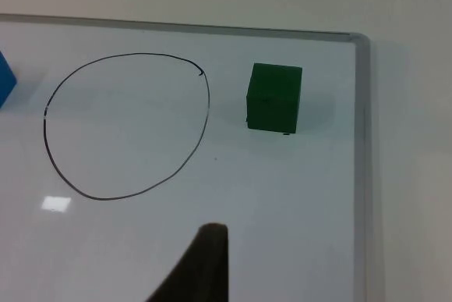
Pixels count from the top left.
Would a 30 mm slot accommodate the green cube near 274,98 widthwise?
No.
Could you estimate how far the green cube near 274,98 is from the camera?
445 mm.
